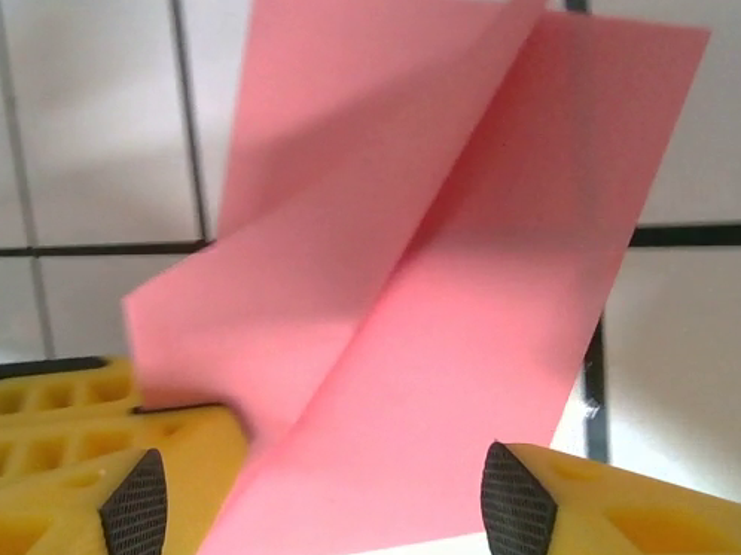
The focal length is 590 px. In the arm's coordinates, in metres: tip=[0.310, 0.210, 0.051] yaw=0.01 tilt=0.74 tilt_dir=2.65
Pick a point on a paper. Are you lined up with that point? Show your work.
Paper: at (393, 304)
Where the gripper would land, going straight down: (443, 398)
Gap right in the picture ≈ -0.012 m
Gap up in the picture ≈ 0.019 m
Picture right, in the arm's axes = (cos(yaw), sin(yaw)) = (cos(0.01), sin(0.01)) = (1.000, 0.010)
Picture up, in the arm's axes = (-sin(yaw), cos(yaw)) = (-0.010, 1.000)
Move = gap right × picture right + gap up × picture up = -0.012 × (1.000, 0.010) + 0.019 × (-0.010, 1.000) = (-0.012, 0.019) m
New position = tip + move = (0.310, 0.210) + (-0.012, 0.019) = (0.298, 0.229) m
Length of the move = √((-0.012)² + 0.019²) = 0.022 m
Lined up (within 0.02 m)? 0.022 ≥ 0.02, so no
